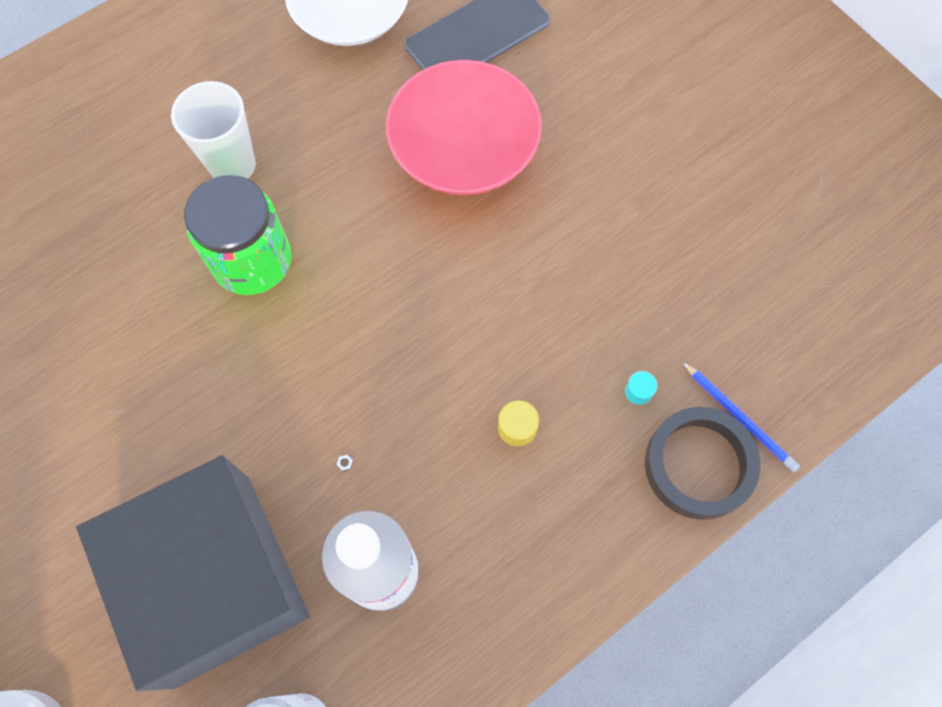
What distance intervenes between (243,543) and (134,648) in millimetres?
111

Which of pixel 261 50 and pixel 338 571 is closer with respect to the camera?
pixel 338 571

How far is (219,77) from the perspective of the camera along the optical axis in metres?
0.968

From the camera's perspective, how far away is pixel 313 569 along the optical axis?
2.583 feet

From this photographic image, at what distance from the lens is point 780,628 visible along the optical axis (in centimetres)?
140.4

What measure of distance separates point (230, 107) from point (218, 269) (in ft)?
0.575

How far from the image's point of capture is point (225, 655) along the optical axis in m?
0.725

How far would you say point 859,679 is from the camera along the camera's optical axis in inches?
40.67

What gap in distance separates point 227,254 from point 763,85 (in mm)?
603

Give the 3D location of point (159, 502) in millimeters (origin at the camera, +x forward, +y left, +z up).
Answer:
(713, 253, -121)

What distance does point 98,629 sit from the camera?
77.0cm

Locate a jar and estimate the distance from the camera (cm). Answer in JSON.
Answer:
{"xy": [237, 234], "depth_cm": 78.6}

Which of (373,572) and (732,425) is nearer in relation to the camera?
(373,572)

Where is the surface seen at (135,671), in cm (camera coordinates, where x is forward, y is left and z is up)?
(66.9, 25.5, -24.2)

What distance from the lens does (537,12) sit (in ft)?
3.240

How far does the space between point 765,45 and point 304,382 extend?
24.80 inches

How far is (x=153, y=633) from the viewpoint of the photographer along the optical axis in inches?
26.71

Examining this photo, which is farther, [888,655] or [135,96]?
[888,655]

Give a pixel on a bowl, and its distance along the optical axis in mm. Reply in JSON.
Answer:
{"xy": [463, 127], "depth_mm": 941}
